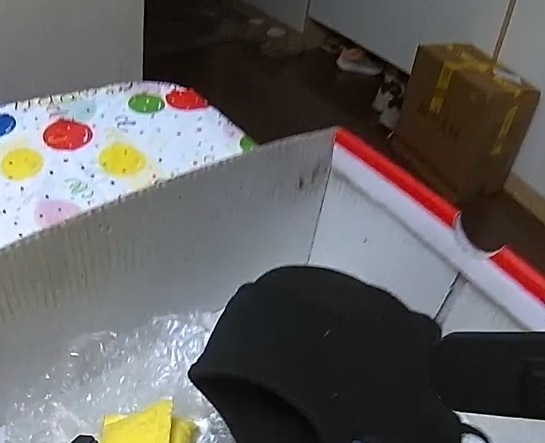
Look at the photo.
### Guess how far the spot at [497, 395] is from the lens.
approx. 11.2 cm

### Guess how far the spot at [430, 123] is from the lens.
approx. 173.3 cm

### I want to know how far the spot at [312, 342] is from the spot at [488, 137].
approx. 156.2 cm

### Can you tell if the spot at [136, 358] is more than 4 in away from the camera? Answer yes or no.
yes

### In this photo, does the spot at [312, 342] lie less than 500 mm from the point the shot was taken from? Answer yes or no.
yes

